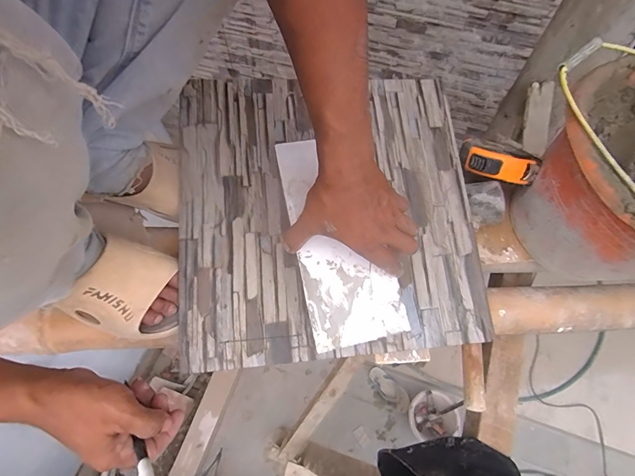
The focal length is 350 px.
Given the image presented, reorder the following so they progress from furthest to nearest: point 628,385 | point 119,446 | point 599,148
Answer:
point 628,385 → point 599,148 → point 119,446

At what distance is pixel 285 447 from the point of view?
120.8 centimetres

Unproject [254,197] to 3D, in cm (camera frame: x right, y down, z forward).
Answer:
(-8.4, -5.5, 46.6)

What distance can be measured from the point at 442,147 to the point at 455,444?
449 mm

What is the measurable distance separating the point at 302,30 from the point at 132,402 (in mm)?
348

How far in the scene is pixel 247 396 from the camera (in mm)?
1914

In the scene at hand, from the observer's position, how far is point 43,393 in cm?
28.8

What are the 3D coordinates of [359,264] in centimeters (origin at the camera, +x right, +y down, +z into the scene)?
(4.9, 3.1, 40.7)

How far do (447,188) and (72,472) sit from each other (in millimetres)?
1794

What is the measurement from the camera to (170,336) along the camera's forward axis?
1.444 feet

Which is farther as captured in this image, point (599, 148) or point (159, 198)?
point (159, 198)

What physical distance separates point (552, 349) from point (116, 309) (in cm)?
231.7

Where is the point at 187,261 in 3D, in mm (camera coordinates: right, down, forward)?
(-163, 30, 435)

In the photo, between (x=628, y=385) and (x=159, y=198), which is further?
(x=628, y=385)

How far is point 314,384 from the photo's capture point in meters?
1.92

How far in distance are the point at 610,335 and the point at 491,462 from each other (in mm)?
2121

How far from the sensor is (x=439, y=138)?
527mm

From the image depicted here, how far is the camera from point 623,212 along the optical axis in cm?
35.5

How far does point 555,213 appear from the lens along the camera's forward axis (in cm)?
46.0

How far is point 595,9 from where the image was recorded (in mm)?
715

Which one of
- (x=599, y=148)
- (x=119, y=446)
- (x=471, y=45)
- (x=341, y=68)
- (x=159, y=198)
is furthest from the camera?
(x=471, y=45)

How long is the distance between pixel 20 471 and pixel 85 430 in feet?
4.88
